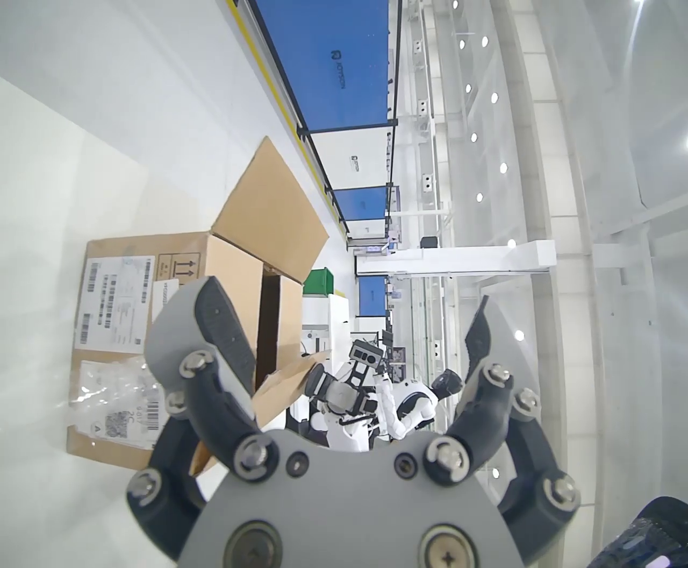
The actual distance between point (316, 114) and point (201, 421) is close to 323 centimetres.
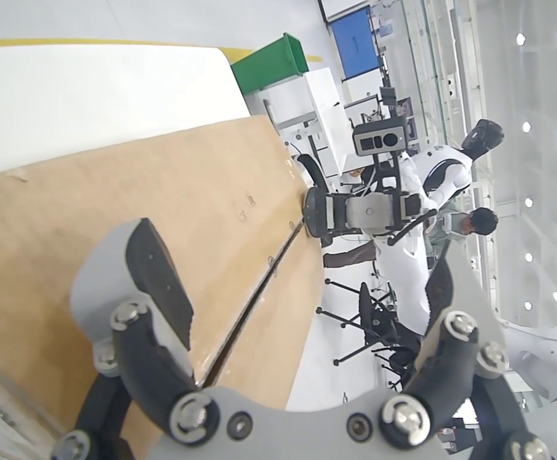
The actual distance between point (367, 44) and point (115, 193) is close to 663 centimetres.
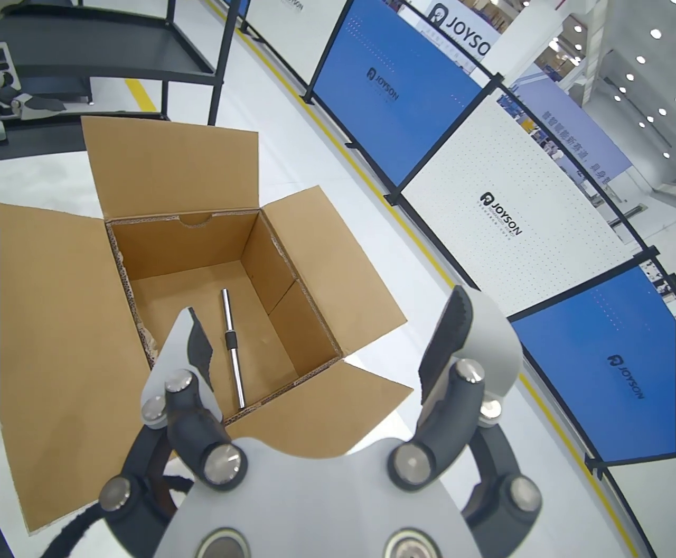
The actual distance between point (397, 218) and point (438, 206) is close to 36 centimetres.
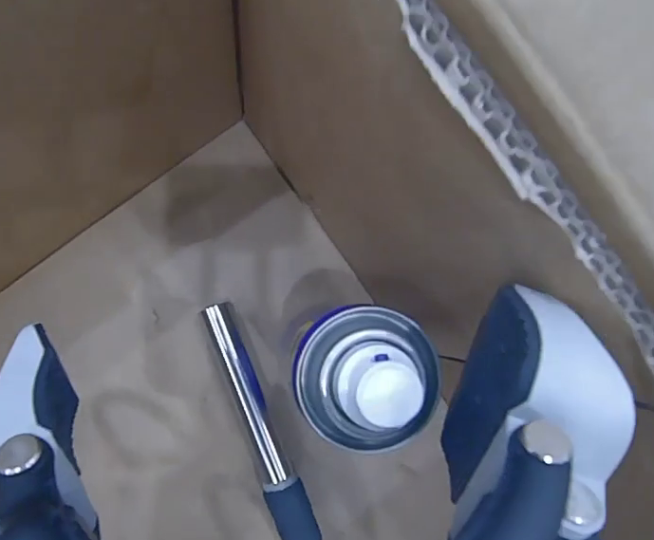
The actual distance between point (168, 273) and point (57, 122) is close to 10 centimetres.
